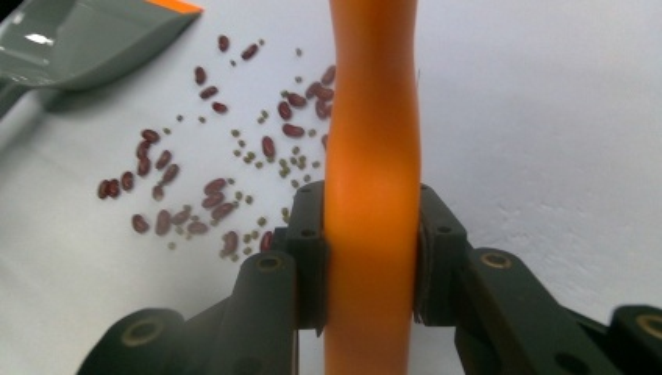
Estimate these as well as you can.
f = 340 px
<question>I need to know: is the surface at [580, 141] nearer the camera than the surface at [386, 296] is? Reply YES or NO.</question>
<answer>NO.</answer>
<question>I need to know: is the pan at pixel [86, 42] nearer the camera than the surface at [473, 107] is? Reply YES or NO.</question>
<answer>NO.</answer>
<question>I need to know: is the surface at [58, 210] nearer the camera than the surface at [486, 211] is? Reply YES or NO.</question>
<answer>NO.</answer>
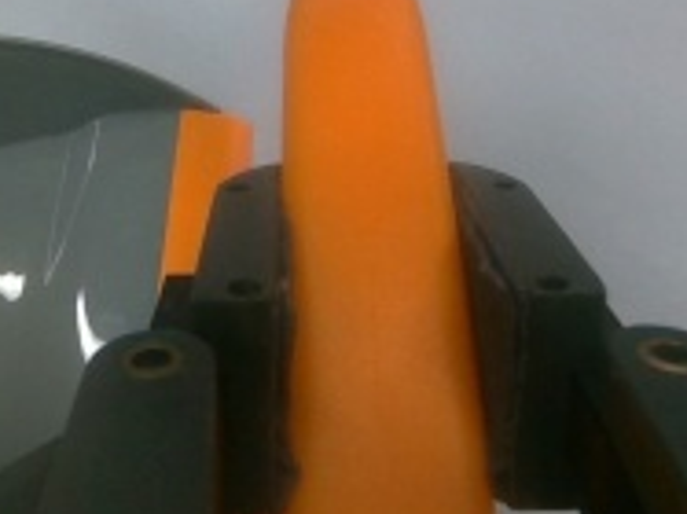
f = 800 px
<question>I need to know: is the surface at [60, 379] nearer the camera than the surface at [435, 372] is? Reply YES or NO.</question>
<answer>NO.</answer>
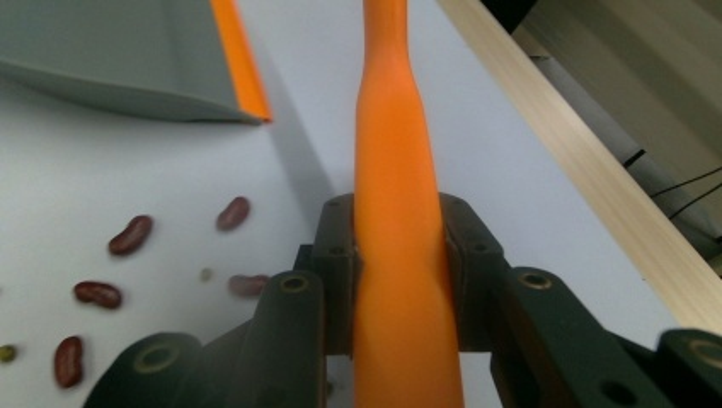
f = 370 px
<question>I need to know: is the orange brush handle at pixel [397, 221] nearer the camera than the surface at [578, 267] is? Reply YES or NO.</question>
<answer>YES.</answer>
